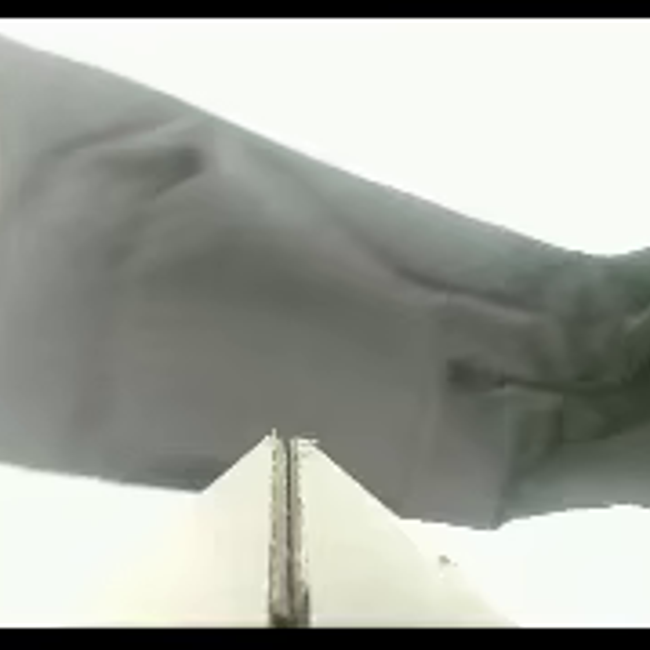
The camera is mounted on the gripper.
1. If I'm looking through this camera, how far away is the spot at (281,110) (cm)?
39.2 cm.
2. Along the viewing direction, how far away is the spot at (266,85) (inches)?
Estimated at 15.3 in.
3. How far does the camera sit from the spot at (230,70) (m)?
Close to 0.379 m.
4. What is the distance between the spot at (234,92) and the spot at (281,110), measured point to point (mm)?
About 24 mm.
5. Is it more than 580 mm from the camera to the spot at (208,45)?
Nope
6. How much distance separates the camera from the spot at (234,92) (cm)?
About 38.0 cm from the camera.
